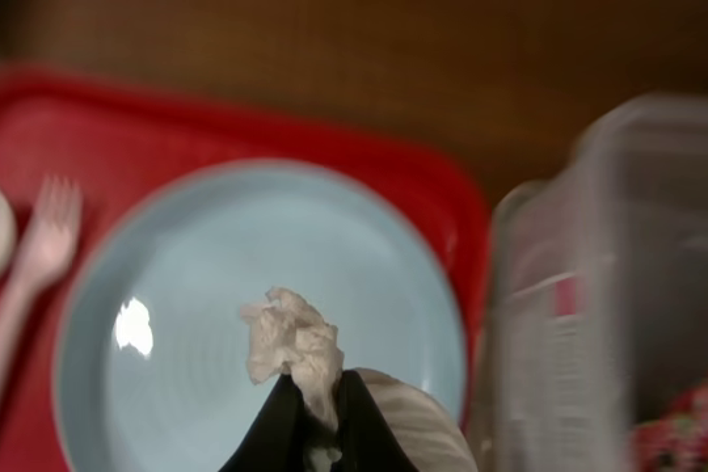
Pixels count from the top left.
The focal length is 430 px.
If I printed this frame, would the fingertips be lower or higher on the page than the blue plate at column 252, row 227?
Lower.

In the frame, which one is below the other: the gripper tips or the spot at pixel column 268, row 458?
The spot at pixel column 268, row 458.

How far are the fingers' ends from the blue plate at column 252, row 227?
13.2 cm.

